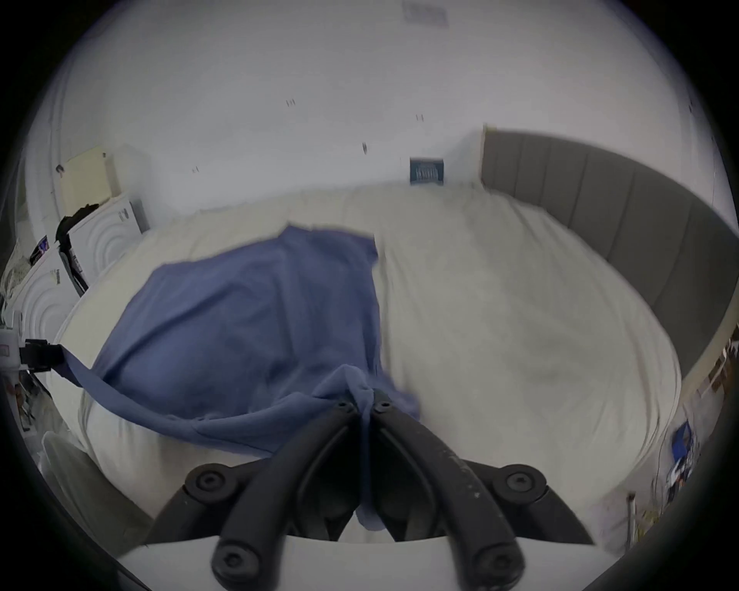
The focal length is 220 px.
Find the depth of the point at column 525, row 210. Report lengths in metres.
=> around 0.534 metres
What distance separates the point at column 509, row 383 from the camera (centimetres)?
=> around 20.1 centimetres
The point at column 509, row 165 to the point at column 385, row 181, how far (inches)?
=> around 23.8 inches
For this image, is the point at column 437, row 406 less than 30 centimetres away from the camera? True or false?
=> true
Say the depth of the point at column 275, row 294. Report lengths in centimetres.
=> around 32.5 centimetres
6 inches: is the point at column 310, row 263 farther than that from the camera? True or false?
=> true
